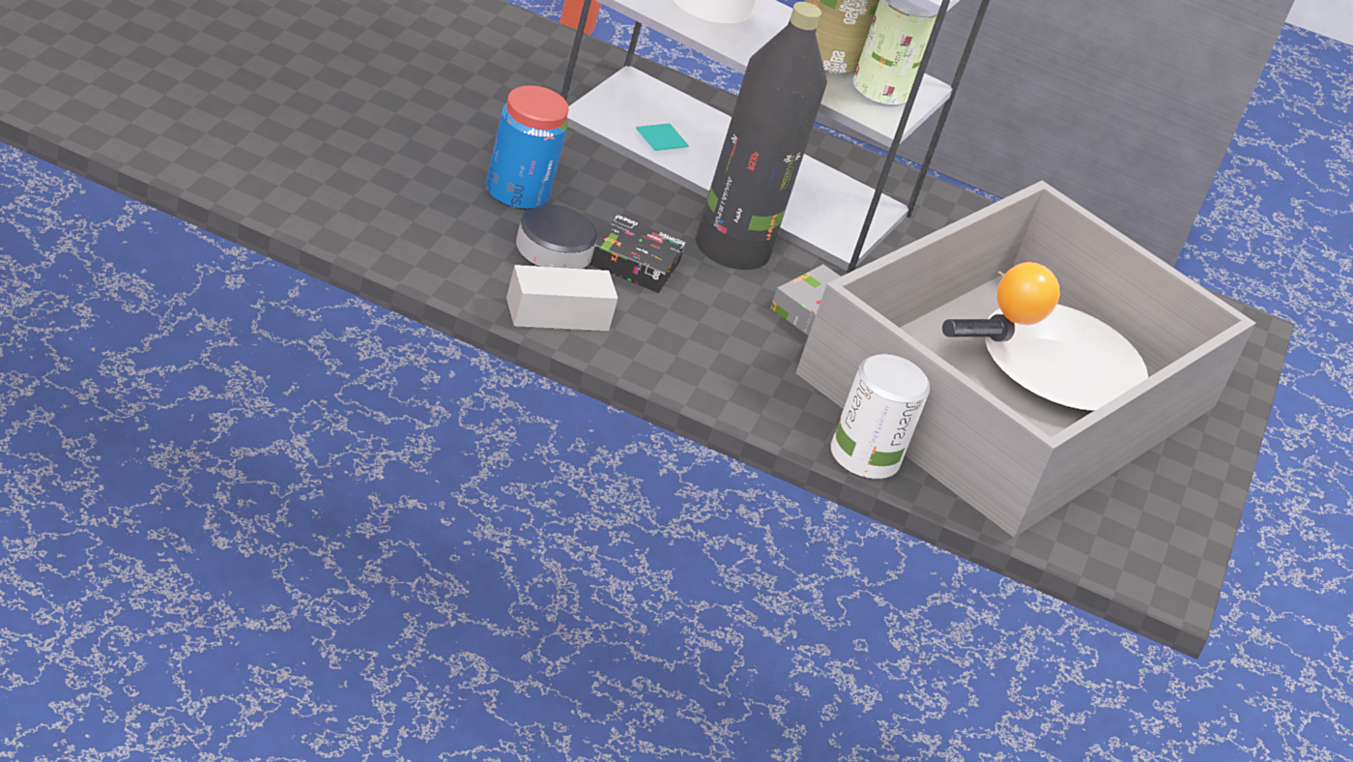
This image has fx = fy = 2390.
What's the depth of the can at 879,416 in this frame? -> 238 centimeters
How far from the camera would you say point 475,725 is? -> 312 centimeters
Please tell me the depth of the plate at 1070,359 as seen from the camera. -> 268 centimeters
